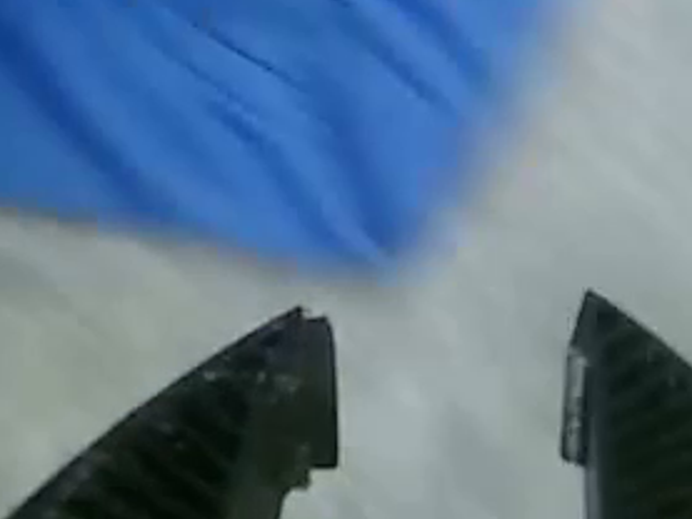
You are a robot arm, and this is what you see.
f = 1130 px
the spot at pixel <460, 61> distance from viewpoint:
181 mm.
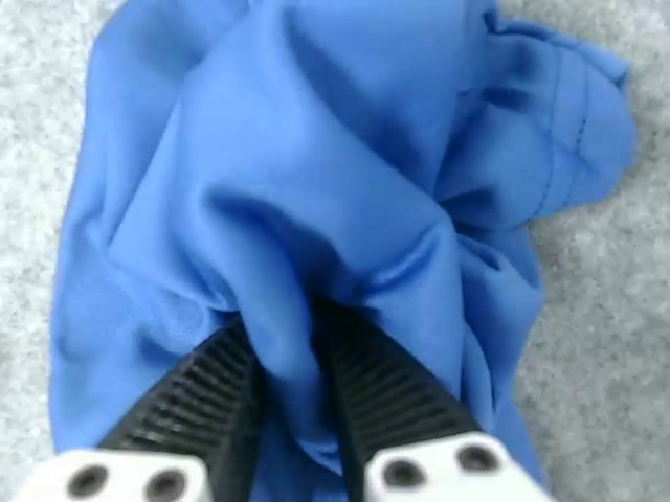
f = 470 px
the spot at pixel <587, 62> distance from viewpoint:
102 mm.
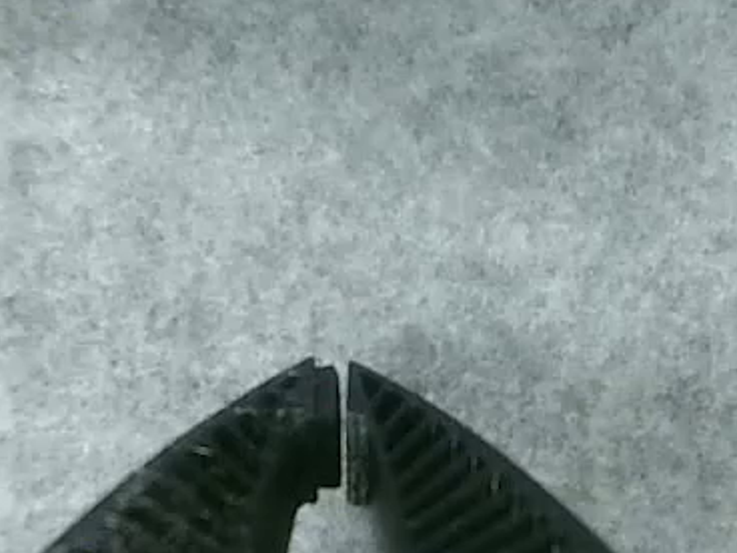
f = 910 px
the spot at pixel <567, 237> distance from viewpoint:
138 mm.
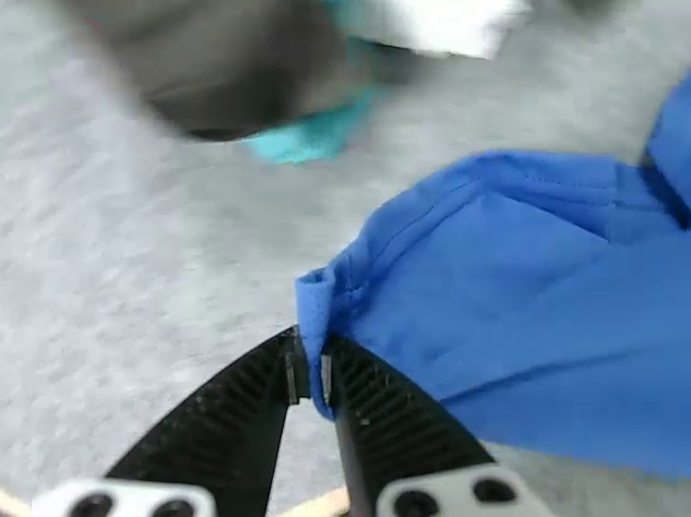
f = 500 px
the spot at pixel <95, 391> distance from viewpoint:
226 mm.
